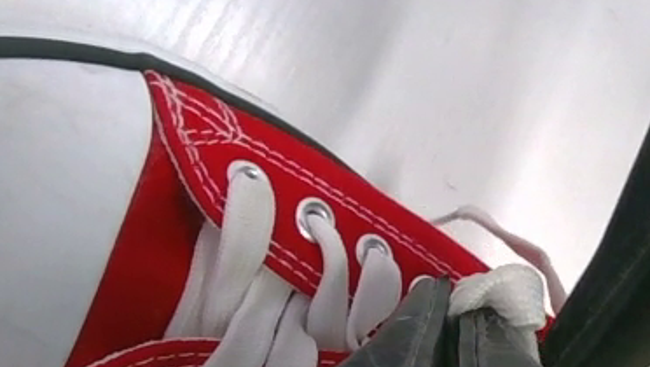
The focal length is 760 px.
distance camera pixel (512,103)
Pixel (512,103) sits about 11.2 in away.
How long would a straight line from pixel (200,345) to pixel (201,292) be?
Looks like 0.4 in.
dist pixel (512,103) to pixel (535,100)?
Just about 0.6 in.
